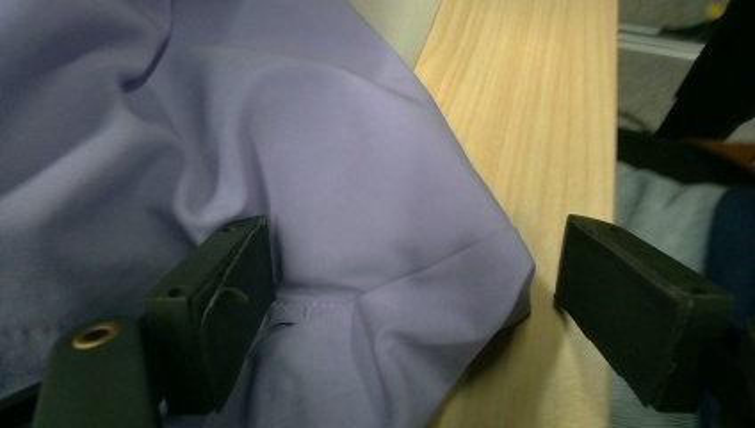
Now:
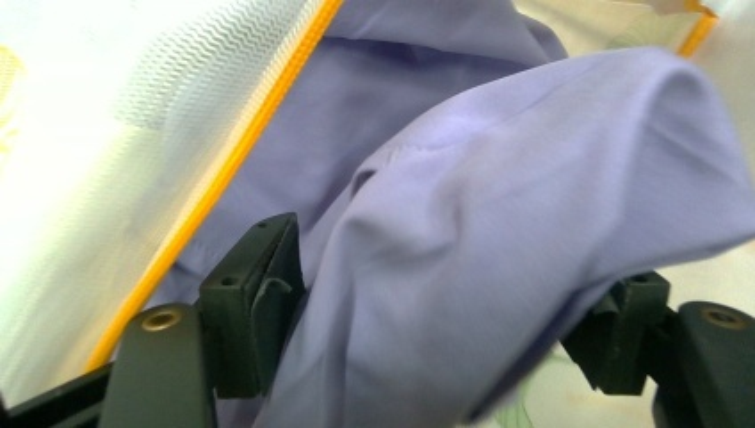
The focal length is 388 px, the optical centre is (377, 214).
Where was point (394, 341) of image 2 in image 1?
out of view
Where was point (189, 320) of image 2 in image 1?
on the gripper
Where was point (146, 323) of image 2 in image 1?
on the gripper
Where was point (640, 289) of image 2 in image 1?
on the gripper
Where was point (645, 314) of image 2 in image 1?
on the gripper
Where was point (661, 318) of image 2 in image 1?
on the gripper
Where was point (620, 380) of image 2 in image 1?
on the gripper
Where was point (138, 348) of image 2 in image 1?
on the gripper
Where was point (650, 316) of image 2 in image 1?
on the gripper
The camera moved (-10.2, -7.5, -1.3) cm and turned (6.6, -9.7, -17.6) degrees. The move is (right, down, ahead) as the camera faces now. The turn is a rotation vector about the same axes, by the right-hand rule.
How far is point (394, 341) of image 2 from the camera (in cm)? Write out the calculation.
Same point in image 1: out of view, so can't triangulate
Depth by eye ≈ 7.1 cm
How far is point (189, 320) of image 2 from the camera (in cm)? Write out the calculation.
Same point in image 1: it moves with the camera, so can't triangulate
Depth by eye ≈ 6.4 cm
